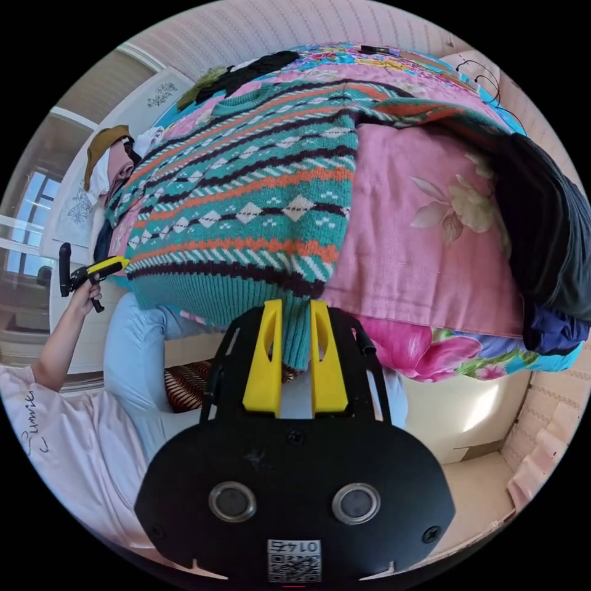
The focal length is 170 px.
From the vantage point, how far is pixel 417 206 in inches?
5.94

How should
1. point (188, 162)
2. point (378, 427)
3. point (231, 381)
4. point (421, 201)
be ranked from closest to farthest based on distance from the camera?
point (378, 427) → point (231, 381) → point (421, 201) → point (188, 162)

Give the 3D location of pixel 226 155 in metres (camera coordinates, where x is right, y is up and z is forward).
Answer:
(-0.129, 0.273, 0.241)

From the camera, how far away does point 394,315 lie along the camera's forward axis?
0.543ft

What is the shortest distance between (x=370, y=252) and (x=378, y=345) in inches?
3.98

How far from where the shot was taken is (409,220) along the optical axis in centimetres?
15.5

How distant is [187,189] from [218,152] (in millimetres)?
98

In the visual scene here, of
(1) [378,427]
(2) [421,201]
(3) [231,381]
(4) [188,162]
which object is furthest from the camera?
(4) [188,162]

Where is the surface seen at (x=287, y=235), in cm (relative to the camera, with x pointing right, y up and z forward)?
(-0.9, 7.3, 18.3)

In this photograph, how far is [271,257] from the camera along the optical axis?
191 mm

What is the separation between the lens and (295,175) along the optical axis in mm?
184

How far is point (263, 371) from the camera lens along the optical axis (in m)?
0.071

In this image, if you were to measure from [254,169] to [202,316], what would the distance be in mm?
243

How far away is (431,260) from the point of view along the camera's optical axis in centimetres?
15.0

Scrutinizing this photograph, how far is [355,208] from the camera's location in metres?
0.170

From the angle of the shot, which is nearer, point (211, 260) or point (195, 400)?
point (211, 260)

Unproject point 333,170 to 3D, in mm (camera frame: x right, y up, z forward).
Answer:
(44, 154, 167)

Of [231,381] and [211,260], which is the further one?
[211,260]

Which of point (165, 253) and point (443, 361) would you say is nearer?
point (443, 361)

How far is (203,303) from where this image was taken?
245 millimetres

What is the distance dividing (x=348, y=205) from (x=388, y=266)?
7.7cm

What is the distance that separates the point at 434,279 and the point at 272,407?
19.3 cm

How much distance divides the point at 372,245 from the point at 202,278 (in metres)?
0.228
